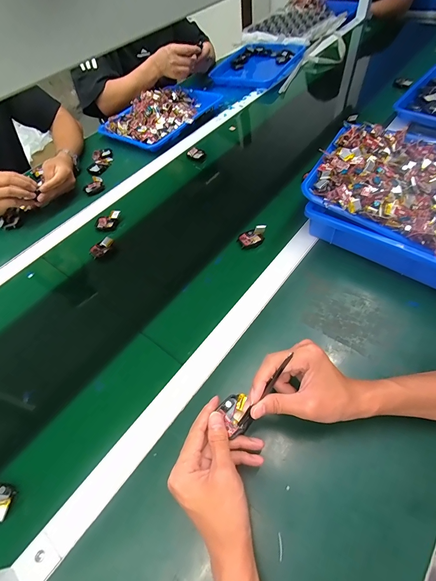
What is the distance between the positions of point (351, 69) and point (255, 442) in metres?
1.64

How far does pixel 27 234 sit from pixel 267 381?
2.078 feet

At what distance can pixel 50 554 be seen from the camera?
320 mm

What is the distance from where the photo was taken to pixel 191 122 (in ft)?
2.65

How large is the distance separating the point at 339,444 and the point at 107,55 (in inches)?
47.08

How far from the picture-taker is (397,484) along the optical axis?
33.5 centimetres

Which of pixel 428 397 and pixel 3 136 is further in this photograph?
pixel 3 136

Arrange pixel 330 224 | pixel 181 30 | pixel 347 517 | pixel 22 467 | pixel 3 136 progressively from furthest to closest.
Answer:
pixel 181 30 > pixel 3 136 > pixel 330 224 > pixel 22 467 > pixel 347 517

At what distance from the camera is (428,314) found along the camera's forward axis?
0.45m

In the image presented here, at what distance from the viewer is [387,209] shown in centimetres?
44.9

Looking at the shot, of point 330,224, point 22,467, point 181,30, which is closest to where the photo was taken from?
point 22,467

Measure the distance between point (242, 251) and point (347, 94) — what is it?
149.5 cm

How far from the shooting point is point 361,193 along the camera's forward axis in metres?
0.46

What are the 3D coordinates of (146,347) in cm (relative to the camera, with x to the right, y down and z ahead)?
(-11.8, 9.3, 47.9)

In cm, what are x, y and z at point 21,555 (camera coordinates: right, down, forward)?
(-21.7, 29.3, 32.1)

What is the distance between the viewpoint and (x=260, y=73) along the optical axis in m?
1.18

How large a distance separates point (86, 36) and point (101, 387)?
3.400ft

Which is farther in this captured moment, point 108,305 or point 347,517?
point 108,305

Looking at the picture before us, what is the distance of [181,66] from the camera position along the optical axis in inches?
33.93

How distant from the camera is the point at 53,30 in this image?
0.88m

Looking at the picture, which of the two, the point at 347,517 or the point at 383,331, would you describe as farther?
the point at 383,331

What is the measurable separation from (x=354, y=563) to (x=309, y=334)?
25.5cm

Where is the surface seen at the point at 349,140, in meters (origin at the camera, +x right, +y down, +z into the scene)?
(0.237, -0.270, 0.524)
